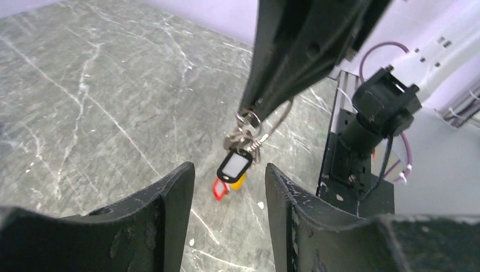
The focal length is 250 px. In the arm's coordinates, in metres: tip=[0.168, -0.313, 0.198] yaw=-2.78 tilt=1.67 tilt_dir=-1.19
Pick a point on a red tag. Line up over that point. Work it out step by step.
Red tag: at (221, 188)
Spot straight below the gripper: (201, 264)
Offset right in the image ≈ 0.014 m
Offset up in the image ≈ 0.087 m
Image right, in the arm's axes = (cos(yaw), sin(yaw)) = (cos(-2.78), sin(-2.78)) = (-0.935, -0.354)
Image up, in the arm's axes = (-sin(yaw), cos(yaw)) = (0.354, -0.935)
Move = offset right · image right + offset up · image up = 0.014 · (-0.935, -0.354) + 0.087 · (0.354, -0.935) = (0.018, -0.086) m
Goal = tip + move = (0.168, -0.313) + (0.018, -0.086) = (0.186, -0.399) m
Length of the move = √(0.018² + (-0.086)²) = 0.088 m
Already lined up (within 0.02 m)? 0.088 ≥ 0.02, so no
